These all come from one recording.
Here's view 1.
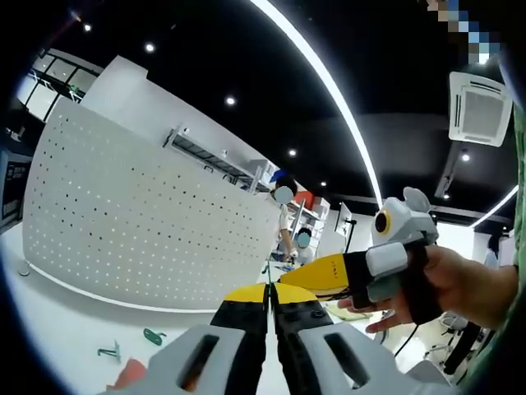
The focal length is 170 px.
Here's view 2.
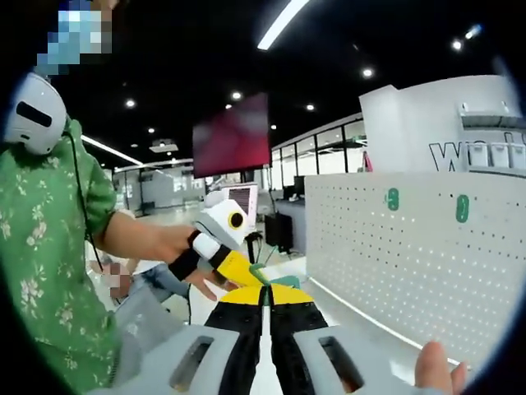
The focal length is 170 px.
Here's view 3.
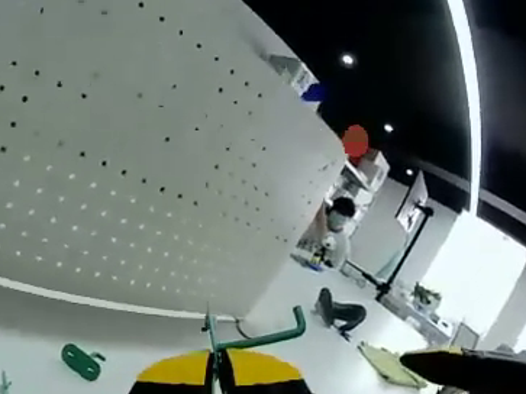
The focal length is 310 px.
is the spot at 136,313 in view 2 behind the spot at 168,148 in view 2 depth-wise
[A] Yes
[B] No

[B]

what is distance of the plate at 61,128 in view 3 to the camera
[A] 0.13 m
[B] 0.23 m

[B]

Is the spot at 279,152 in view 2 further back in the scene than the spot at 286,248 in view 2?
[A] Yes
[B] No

[A]

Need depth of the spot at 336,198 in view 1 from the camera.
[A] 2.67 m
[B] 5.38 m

[B]

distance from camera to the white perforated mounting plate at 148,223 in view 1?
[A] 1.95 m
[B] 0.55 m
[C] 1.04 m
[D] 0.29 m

[D]

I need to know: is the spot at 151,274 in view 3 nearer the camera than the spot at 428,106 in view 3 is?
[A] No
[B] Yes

[B]

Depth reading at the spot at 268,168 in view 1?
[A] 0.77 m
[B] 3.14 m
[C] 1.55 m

[B]

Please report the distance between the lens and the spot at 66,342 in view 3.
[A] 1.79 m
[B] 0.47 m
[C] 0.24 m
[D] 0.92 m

[C]

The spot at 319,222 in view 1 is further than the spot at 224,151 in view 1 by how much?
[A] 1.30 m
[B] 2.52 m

[B]

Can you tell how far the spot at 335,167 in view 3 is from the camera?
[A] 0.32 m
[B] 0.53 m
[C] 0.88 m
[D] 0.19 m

[B]

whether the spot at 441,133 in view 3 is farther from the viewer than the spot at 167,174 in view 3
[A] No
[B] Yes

[B]

